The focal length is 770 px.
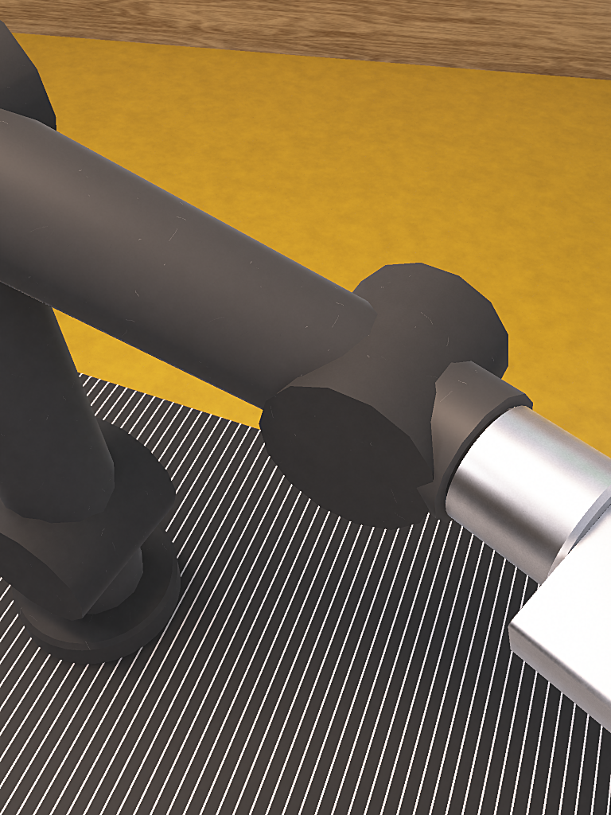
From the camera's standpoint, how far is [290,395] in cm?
39.3

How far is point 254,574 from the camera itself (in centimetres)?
69.3

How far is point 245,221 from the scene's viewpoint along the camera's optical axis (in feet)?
7.91

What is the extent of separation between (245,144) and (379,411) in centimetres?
254.0

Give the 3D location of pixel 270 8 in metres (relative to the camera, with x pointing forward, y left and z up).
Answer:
(3.062, 0.138, 1.596)

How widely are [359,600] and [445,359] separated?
342mm

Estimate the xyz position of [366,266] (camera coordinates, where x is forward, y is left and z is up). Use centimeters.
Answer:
(228.4, -18.2, 42.1)

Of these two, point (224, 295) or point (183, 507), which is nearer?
point (224, 295)

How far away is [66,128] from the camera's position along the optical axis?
9.016 ft

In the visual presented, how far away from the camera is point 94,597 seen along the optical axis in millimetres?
556

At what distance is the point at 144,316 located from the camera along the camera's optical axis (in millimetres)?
376

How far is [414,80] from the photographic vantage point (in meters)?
3.07

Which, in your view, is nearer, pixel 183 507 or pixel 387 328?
pixel 387 328

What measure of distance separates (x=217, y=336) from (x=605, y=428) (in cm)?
170.5

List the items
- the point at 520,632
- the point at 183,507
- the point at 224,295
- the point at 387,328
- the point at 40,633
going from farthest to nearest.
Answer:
1. the point at 183,507
2. the point at 40,633
3. the point at 387,328
4. the point at 224,295
5. the point at 520,632

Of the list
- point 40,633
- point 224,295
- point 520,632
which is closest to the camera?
point 520,632

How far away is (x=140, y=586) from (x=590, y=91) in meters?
3.08

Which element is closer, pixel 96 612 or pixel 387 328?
pixel 387 328

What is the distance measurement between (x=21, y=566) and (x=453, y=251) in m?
2.00

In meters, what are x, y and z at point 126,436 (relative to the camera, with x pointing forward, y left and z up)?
(0.578, 0.135, -0.022)

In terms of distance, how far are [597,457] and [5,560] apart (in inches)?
16.34

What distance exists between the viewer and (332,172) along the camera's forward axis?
2.61m

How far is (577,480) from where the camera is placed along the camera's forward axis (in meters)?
0.35
